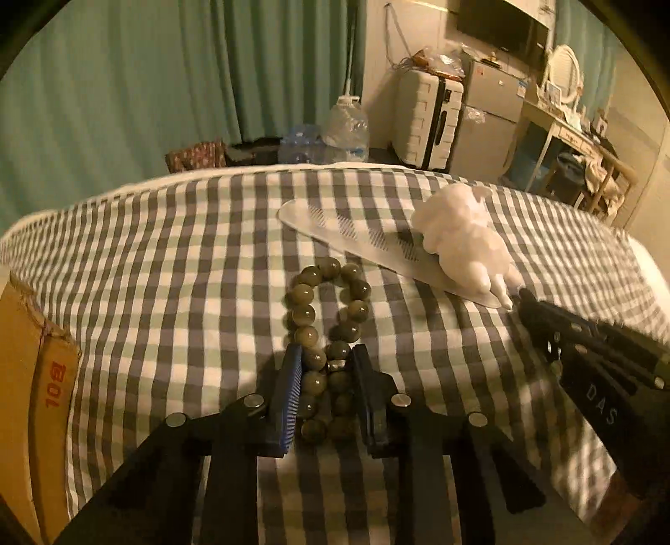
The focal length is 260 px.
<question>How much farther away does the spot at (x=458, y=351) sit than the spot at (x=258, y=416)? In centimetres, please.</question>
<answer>3.6</answer>
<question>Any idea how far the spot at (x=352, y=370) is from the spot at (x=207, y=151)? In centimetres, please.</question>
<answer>137.5</answer>
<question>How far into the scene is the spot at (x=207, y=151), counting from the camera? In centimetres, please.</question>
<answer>109.4</answer>
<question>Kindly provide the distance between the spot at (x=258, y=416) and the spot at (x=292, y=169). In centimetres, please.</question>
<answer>15.9</answer>
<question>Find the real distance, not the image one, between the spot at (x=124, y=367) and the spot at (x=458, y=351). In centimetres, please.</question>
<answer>16.7</answer>
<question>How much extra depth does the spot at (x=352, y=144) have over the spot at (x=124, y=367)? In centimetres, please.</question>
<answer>95.3</answer>
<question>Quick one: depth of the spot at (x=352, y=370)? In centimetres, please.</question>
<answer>10.1</answer>
